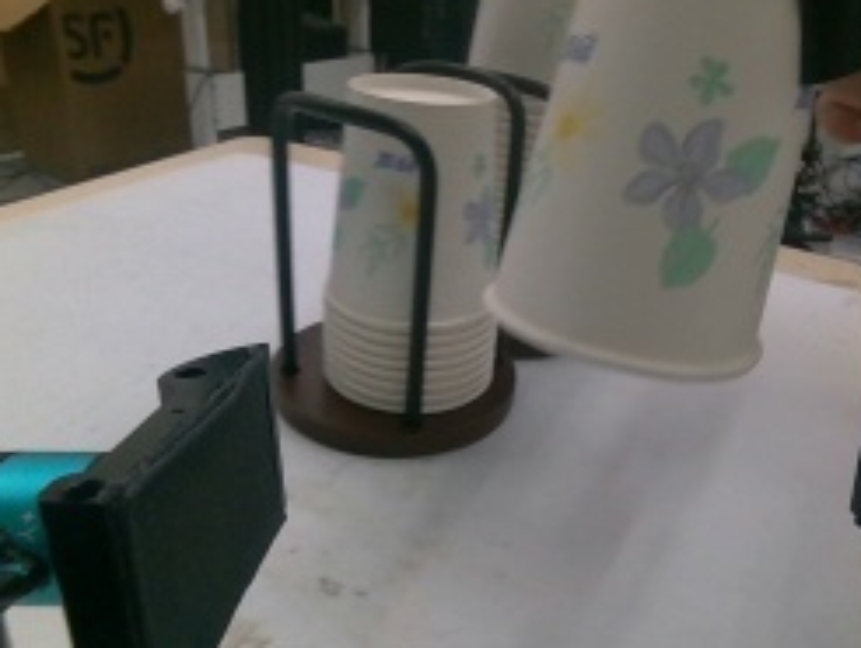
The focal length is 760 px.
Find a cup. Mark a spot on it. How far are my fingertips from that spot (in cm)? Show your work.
Where the fingertips would meet: pixel (565, 432), depth ≈ 11.4 cm
Cup: pixel (642, 246), depth ≈ 15.9 cm
Forward = object depth - fingertip depth = 15.9 - 11.4 = 4.5 cm
Right of the fingertips ≈ 2.0 cm
Down from the fingertips ≈ -3.6 cm
Total distance = √(forward² + right² + down²) = √(4.5² + 2.0² + (-3.6)²) = 6.1 cm
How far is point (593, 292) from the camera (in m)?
0.16
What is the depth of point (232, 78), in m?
2.20
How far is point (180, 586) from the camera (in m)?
0.08
